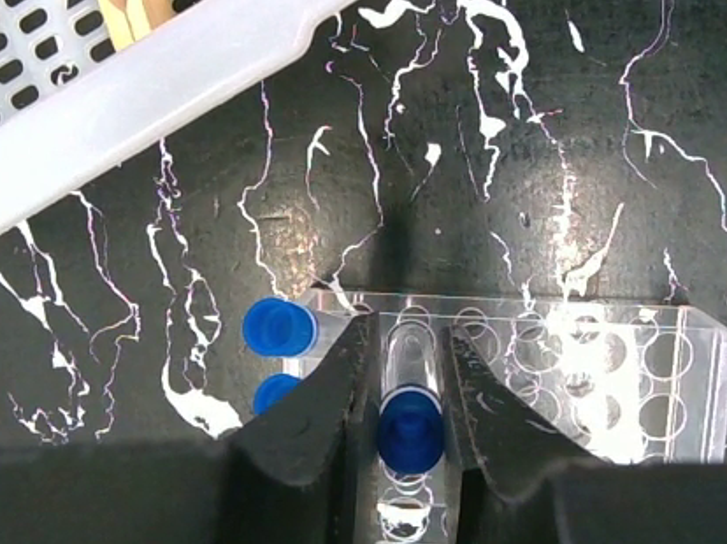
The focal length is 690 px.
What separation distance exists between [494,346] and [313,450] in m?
0.16

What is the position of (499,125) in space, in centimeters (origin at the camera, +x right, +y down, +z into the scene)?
(4.5, -4.8, 22.1)

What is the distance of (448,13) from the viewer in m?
0.22

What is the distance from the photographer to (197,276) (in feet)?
0.80

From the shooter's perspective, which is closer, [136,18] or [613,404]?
[136,18]

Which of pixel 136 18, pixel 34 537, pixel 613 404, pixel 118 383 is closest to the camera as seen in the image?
pixel 34 537

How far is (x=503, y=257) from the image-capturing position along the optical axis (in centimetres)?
22.8

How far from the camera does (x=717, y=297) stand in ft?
0.73

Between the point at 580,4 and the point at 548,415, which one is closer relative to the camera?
the point at 580,4

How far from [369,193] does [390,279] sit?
30mm

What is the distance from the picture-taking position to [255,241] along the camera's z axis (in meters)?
0.24

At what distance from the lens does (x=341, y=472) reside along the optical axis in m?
0.08

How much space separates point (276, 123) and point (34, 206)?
0.11 meters

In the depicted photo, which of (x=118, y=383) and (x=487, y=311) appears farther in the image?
(x=118, y=383)

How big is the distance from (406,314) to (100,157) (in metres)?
0.13

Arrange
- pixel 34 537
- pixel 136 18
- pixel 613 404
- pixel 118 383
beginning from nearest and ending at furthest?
pixel 34 537 < pixel 136 18 < pixel 613 404 < pixel 118 383

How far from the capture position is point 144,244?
24.3 centimetres

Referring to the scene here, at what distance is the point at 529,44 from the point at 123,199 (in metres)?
0.15

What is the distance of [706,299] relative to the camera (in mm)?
222

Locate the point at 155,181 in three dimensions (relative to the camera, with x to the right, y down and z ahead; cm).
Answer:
(-7.0, -3.1, 23.9)

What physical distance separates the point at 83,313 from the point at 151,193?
5.0 centimetres

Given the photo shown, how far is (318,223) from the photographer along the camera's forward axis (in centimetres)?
23.4

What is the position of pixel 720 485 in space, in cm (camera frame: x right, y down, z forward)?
(1.8, 1.1, 3.3)
